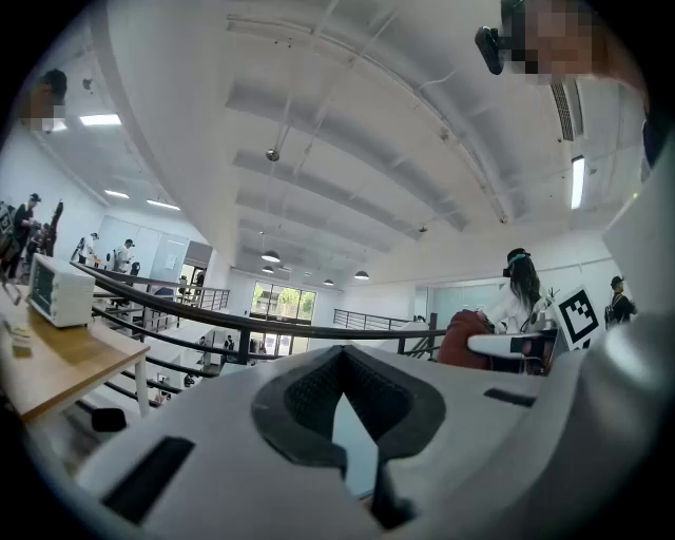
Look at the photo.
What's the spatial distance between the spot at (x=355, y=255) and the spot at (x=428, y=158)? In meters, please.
4.22
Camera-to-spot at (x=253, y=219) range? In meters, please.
4.66
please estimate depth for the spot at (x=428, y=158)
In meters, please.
2.30
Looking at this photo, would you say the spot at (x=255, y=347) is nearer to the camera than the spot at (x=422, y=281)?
Nope.
